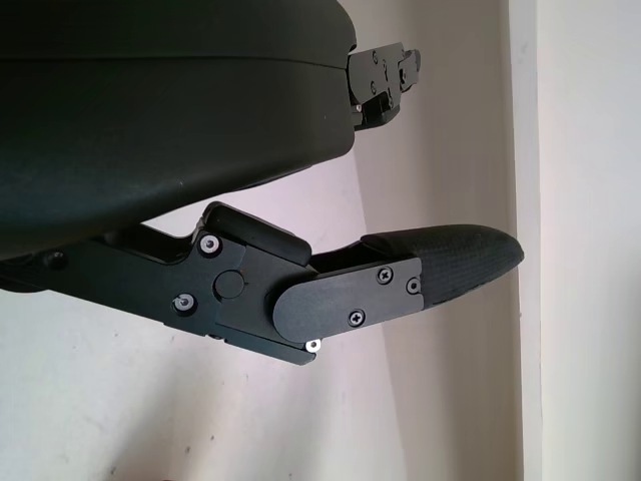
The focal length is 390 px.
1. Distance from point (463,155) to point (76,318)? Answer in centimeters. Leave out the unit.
44.3
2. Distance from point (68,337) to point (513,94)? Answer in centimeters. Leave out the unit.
46.0
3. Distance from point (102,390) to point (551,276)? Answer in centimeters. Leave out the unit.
49.5
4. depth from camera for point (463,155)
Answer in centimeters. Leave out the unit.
48.5
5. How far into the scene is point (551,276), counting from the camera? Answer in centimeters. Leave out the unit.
48.8
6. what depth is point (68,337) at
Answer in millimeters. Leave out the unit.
178
